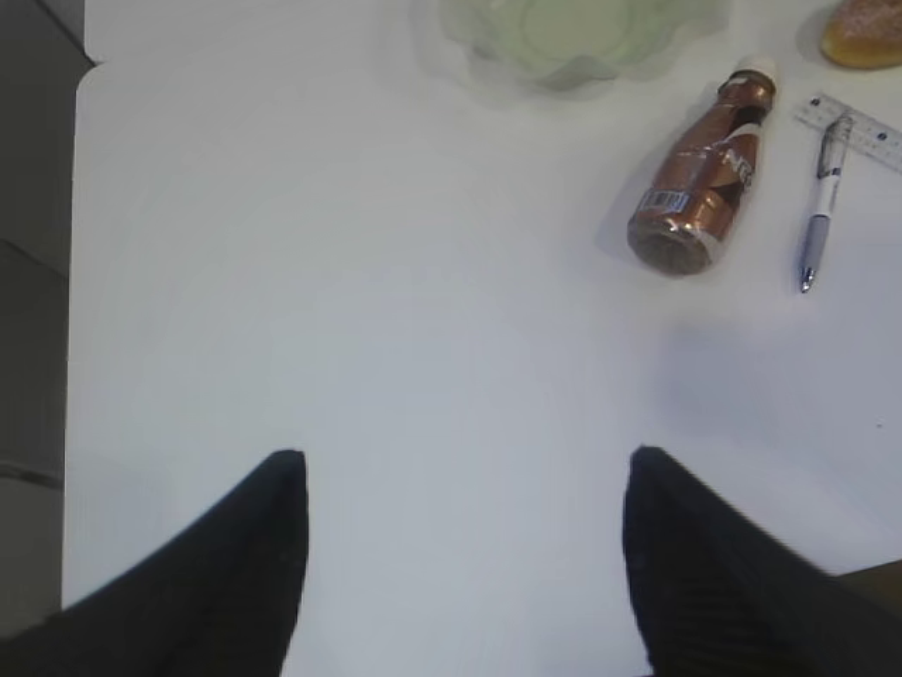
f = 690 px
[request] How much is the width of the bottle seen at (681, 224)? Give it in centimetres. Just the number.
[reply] 5.3
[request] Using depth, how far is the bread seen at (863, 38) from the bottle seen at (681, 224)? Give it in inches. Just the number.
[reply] 8.1
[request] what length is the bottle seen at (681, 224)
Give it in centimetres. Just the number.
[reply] 16.4
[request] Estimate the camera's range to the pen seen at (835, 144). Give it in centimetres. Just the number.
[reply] 47.8
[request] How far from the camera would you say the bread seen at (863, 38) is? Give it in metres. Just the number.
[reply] 0.480
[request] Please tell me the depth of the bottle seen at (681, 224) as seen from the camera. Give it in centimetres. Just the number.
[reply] 42.0
